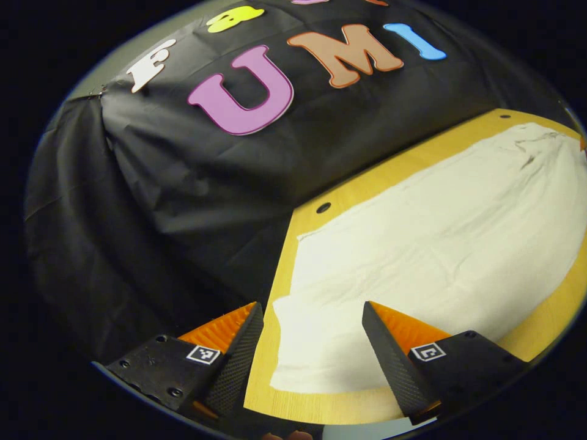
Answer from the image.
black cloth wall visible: Y
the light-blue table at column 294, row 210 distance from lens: Can't see any light-blue table
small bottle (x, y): Not in the image
